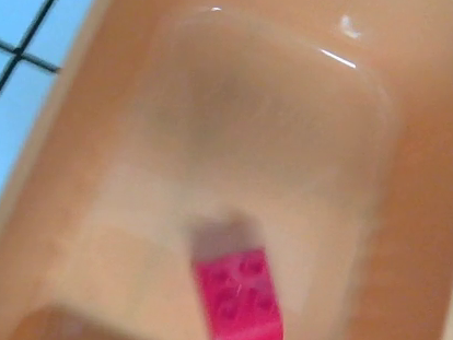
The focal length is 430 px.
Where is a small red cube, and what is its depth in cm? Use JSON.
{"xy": [236, 289], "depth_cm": 18.8}
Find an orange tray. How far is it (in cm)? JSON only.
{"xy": [298, 105], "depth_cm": 23.0}
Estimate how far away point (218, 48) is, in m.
0.23
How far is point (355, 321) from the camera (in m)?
0.21
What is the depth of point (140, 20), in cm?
19.2
